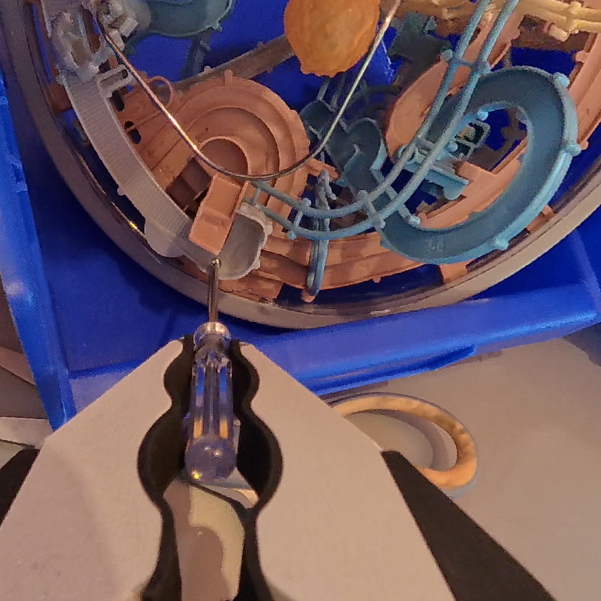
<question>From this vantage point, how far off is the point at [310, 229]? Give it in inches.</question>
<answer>7.5 in.</answer>
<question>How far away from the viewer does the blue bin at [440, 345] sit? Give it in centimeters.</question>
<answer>18.9 cm.</answer>
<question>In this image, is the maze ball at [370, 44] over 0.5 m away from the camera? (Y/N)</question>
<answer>N.</answer>
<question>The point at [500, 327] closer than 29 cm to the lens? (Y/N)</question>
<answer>Y.</answer>
